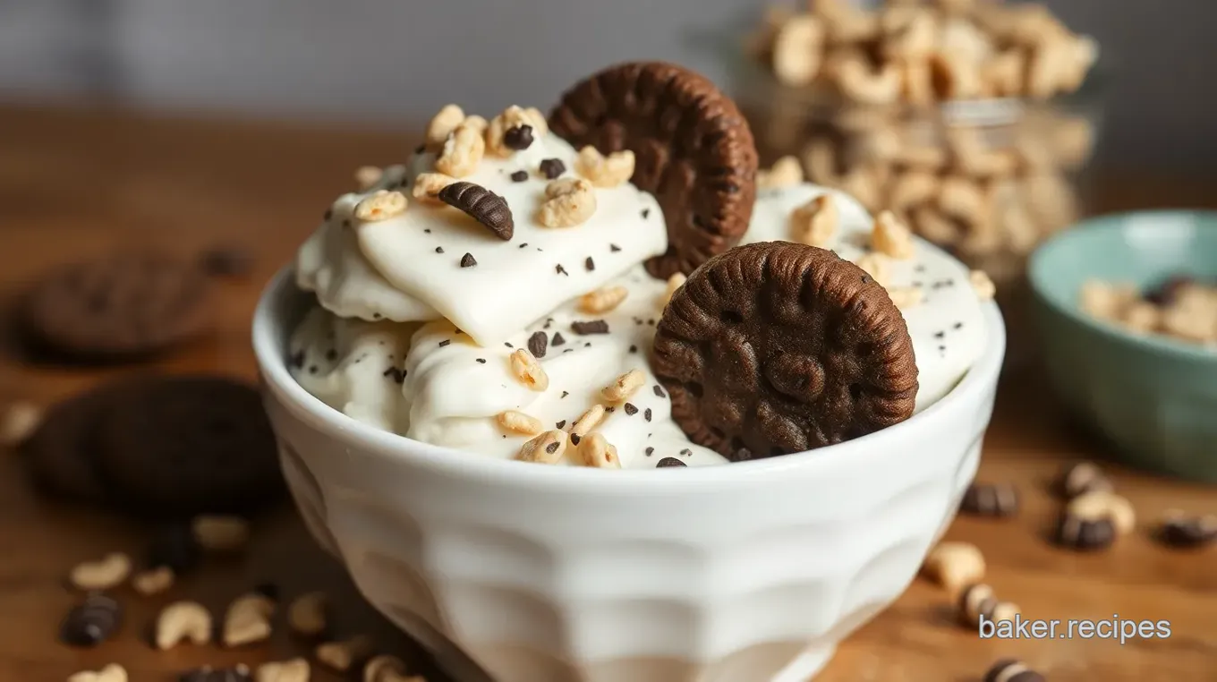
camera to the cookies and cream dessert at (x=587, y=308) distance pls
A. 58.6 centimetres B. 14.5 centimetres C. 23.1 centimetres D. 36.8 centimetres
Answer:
D.
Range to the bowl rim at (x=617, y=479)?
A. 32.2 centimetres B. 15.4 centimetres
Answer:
A.
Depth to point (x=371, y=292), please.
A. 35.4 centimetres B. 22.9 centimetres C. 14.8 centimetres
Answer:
A.
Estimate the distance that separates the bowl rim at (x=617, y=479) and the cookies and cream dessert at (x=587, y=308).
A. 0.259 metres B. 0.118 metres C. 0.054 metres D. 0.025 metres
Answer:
C.
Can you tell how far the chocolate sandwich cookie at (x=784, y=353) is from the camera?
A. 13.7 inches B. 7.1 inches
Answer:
A.
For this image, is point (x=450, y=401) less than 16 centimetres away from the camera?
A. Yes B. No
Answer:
B.
